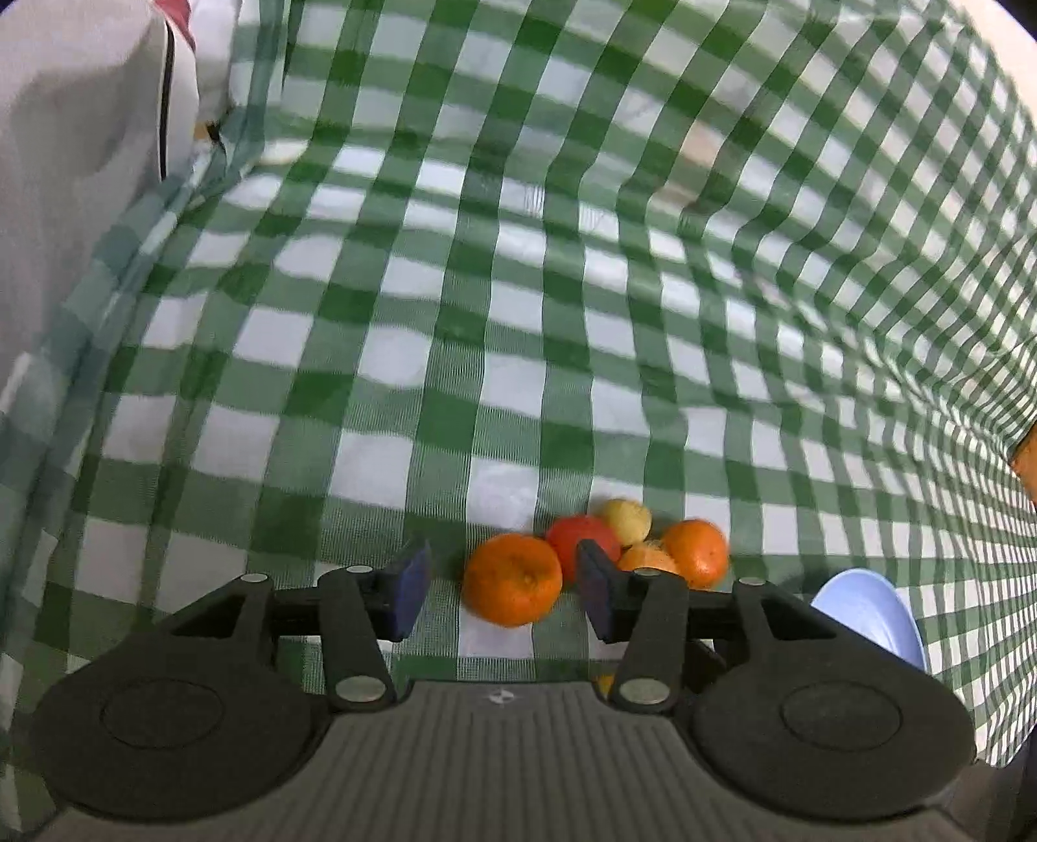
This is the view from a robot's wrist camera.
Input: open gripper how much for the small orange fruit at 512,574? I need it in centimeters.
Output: 3.8 cm
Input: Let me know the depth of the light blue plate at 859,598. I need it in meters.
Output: 0.245 m
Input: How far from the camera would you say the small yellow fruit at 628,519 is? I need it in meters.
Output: 0.211 m
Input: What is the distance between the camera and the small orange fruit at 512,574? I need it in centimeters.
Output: 17.2 cm
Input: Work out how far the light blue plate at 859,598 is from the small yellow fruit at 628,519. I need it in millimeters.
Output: 198 mm
